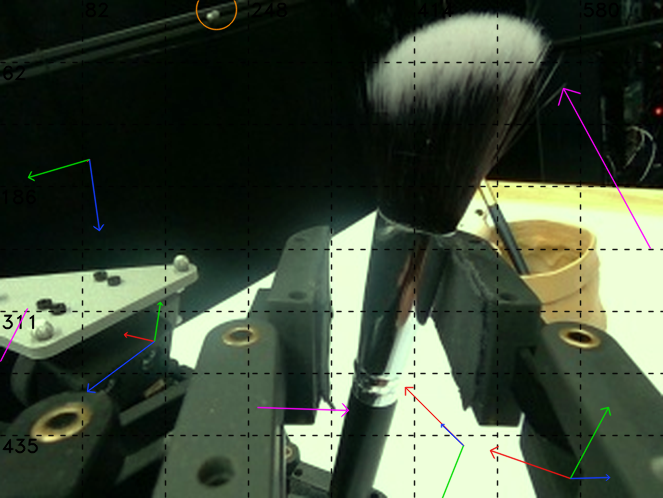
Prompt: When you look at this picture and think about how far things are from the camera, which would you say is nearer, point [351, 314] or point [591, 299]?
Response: point [591, 299]

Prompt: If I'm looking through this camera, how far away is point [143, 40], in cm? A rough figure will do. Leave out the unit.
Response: 102

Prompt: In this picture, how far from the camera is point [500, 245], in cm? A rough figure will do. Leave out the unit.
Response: 30

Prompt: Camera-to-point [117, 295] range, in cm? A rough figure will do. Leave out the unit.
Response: 16

